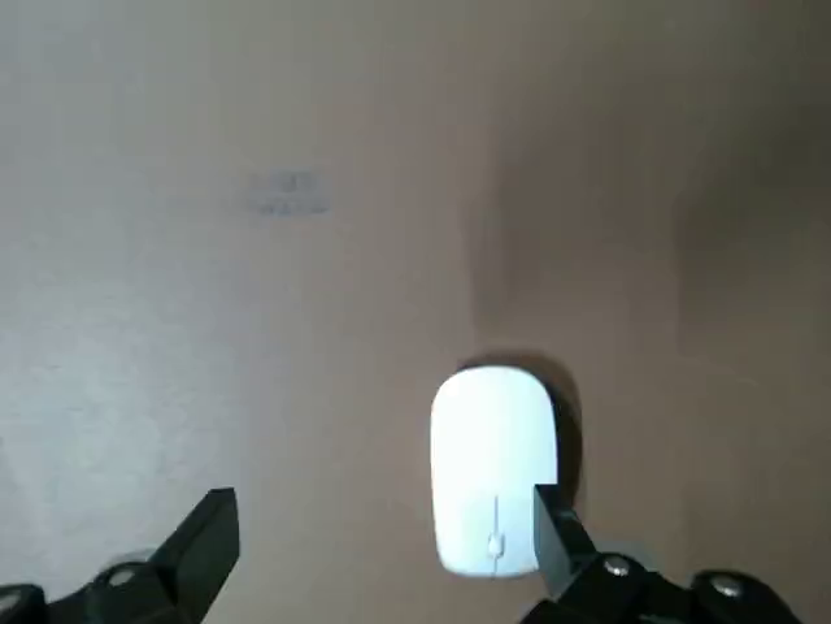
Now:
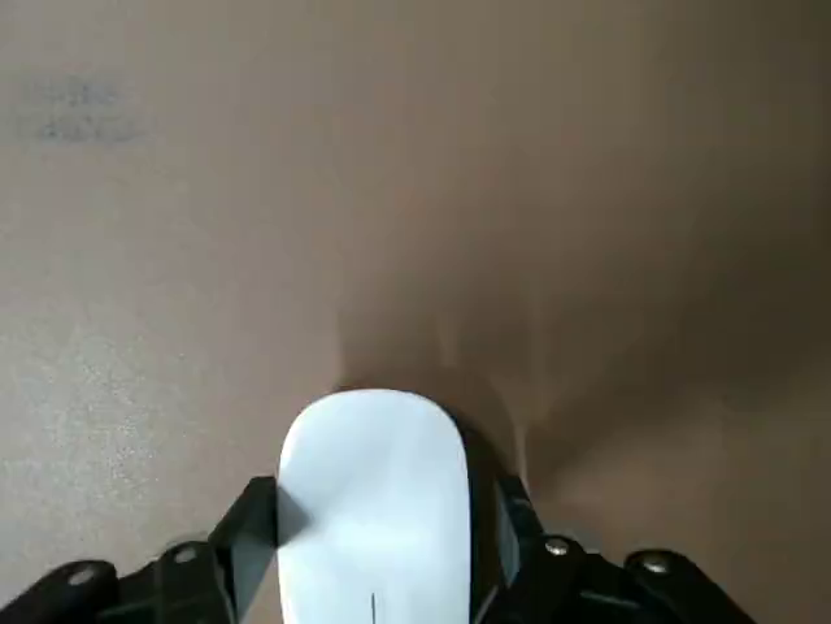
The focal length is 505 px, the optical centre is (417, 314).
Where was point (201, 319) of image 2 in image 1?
[370, 326]
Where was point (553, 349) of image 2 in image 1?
[606, 332]
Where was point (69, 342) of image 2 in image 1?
[281, 347]
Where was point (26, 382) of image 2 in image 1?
[252, 375]
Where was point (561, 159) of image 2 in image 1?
[607, 207]
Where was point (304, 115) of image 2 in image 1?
[437, 189]
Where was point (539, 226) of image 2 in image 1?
[594, 252]
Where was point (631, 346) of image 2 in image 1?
[658, 327]
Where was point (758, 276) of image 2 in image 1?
[741, 275]
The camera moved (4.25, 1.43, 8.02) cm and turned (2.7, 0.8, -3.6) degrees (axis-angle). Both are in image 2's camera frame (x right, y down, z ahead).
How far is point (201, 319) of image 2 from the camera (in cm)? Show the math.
In image 1: (370, 326)
Lens distortion: small
Corrected for the turn = (370, 326) rotated by (-2.7, -0.8, 3.6) degrees = (361, 347)
Disparity in x = 361 − 201 = 160 px
Pixels from centre = 361 − 417 = -56 px
Depth = (focal length × move right − pixels from centre × move ahead) / disparity = (505 × 4.25 − (-56) × 8.02) / 160 = (2146.25 − (-449.12)) / 160 = 2595.37 / 160 = 16.2 cm
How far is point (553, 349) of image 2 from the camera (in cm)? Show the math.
In image 1: (606, 332)
Lens distortion: small
Corrected for the turn = (606, 332) rotated by (-2.7, -0.8, 3.6) degrees = (596, 367)
Disparity in x = 596 − 553 = 43 px
Pixels from centre = 596 − 417 = 179 px
Depth = (focal length × move right − pixels from centre × move ahead) / disparity = (505 × 4.25 − 179 × 8.02) / 43 = (2146.25 − 1435.58) / 43 = 710.67 / 43 = 16.5 cm
